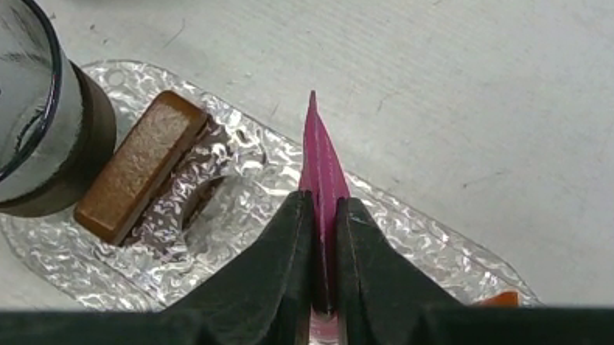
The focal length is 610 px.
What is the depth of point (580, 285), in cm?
28.8
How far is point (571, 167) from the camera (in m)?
0.30
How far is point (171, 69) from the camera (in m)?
0.32
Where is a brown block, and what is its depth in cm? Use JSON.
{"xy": [109, 210], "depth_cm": 21.7}
